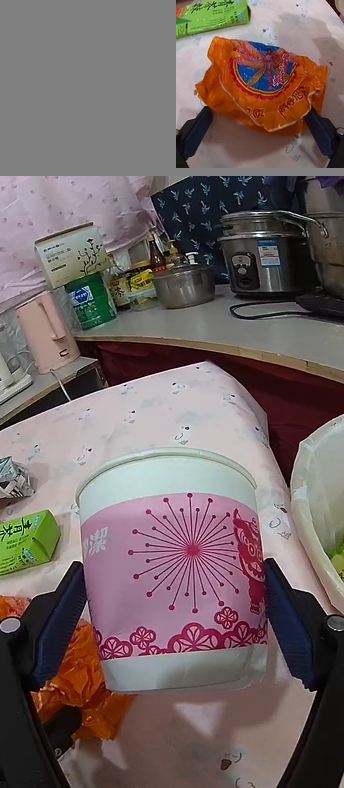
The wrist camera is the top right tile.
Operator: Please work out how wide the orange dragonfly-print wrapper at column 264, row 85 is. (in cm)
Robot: 7.7 centimeters
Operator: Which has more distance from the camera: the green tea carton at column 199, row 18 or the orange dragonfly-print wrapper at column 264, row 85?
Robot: the green tea carton
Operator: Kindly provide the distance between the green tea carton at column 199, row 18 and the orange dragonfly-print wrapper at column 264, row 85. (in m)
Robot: 0.126 meters
